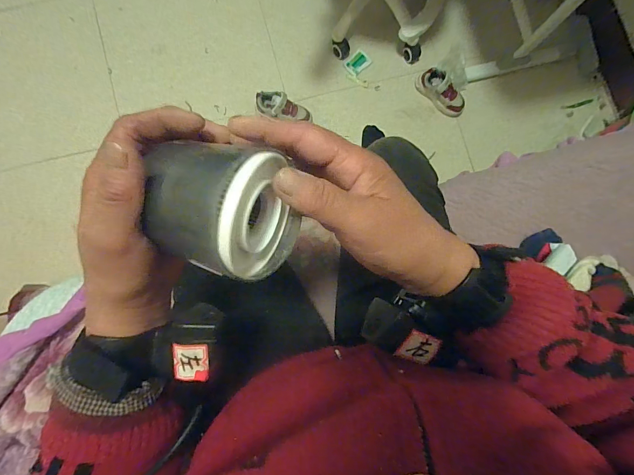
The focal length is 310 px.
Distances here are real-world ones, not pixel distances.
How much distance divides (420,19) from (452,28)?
19.1cm

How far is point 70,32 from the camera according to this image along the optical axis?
1.121 m

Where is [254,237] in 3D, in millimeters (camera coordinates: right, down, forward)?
(-37, 0, 183)

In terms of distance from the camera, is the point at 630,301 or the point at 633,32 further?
the point at 633,32

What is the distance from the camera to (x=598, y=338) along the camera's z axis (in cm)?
19.0

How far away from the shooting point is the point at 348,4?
1.139 meters

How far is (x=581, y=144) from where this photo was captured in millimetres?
613

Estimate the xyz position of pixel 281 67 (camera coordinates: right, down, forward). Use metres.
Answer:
(-0.131, -0.630, 1.164)

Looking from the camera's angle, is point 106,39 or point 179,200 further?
point 106,39

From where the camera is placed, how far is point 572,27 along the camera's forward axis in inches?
50.98

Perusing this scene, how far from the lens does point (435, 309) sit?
0.676 feet

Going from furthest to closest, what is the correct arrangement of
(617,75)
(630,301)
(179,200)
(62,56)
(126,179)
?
1. (617,75)
2. (62,56)
3. (630,301)
4. (179,200)
5. (126,179)

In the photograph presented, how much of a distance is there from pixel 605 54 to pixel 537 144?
41.8 centimetres

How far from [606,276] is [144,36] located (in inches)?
58.72

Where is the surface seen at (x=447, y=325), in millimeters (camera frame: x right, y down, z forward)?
(86, 58, 207)

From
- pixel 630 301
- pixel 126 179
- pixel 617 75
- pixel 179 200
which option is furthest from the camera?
pixel 617 75

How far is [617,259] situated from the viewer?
0.513 m

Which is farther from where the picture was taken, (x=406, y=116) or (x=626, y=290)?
(x=406, y=116)

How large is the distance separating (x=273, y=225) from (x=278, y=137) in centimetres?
5.1

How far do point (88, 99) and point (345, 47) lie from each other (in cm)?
96.8

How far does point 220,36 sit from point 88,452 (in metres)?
1.340

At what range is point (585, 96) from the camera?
1312mm

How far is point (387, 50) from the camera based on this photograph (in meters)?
1.210
